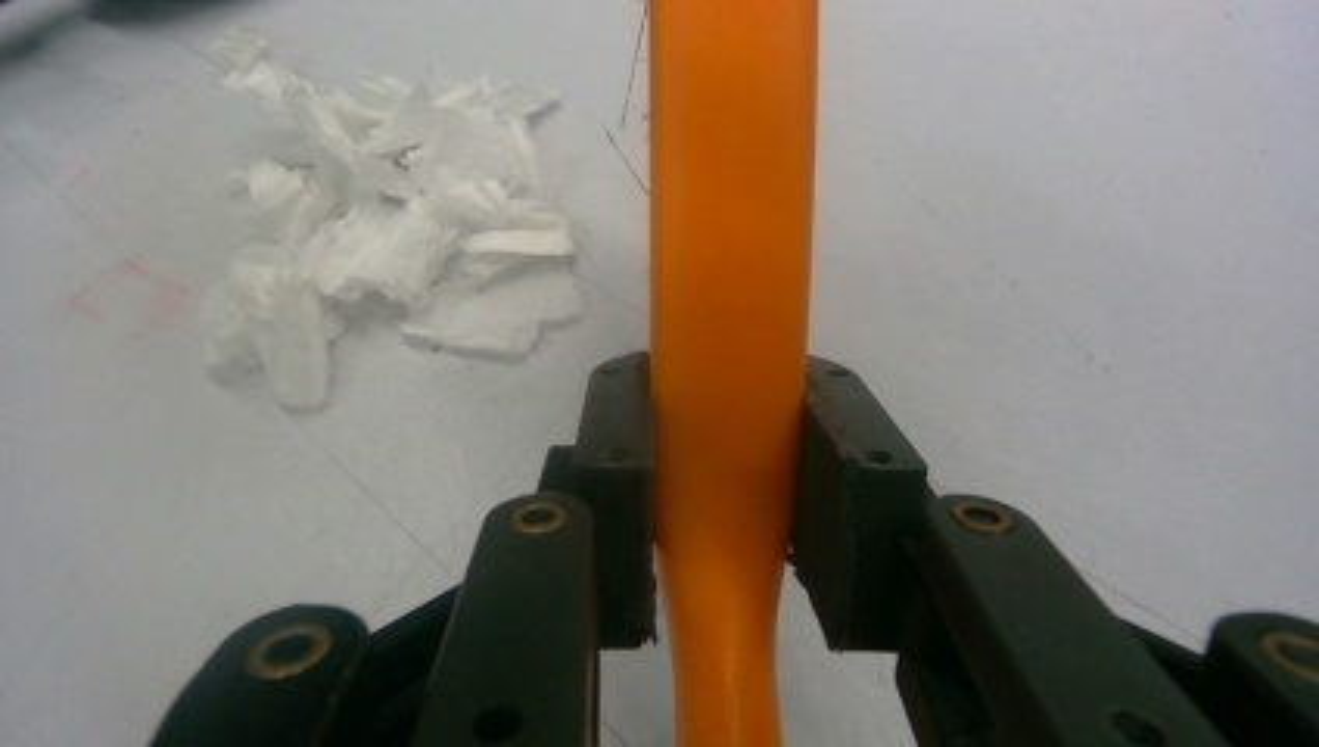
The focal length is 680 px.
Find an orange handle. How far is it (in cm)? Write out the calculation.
Position in the image: (732, 312)
Opposite edges: (651, 373), (804, 373)
Size in pixels = 804 - 651 = 153 px
Actual size ≈ 2.0 cm
Distance from the camera = focal length · actual size / size in pixels = 680 · 2.0 / 153 = 8.9 cm
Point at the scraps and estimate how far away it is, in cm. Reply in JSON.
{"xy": [381, 259], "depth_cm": 23.1}
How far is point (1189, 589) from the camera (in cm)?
14.7
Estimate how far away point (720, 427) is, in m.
0.089
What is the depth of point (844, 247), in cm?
21.2
